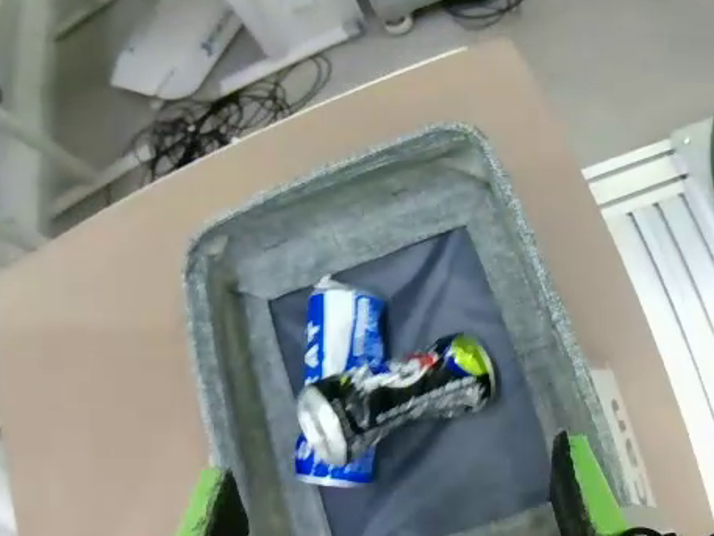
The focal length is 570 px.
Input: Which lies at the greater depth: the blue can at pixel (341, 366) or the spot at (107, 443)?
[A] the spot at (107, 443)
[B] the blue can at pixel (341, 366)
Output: A
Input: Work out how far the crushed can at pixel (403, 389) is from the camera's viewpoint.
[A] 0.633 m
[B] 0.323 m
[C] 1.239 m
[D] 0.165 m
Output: B
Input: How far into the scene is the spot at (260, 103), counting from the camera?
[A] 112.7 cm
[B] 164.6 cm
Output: B
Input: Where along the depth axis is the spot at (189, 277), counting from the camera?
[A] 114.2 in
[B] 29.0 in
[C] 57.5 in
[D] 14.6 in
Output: D
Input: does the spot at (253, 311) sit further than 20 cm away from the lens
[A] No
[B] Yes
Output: B
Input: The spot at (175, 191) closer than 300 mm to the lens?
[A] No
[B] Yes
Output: A
